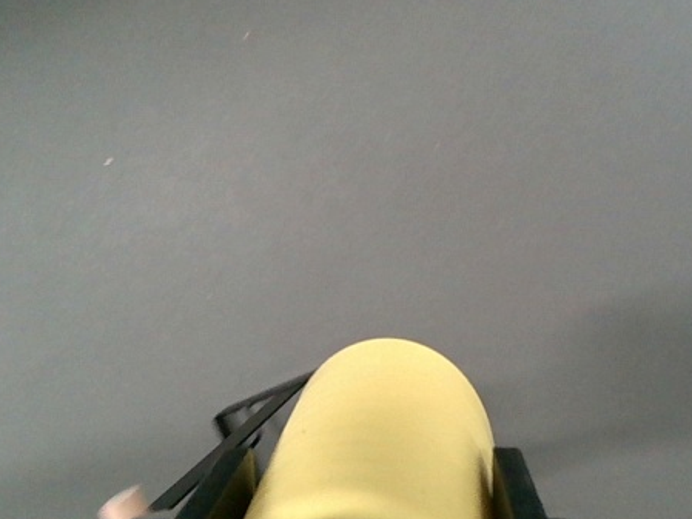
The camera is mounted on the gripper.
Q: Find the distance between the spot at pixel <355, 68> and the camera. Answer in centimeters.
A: Approximately 36cm.
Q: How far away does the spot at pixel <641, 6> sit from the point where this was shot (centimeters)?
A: Around 31cm.
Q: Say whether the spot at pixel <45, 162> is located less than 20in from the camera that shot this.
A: yes
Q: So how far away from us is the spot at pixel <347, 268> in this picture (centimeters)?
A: 37cm, roughly.
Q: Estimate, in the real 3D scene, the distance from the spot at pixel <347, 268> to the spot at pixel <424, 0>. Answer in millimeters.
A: Roughly 163mm.
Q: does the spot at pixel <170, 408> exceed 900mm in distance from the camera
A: no
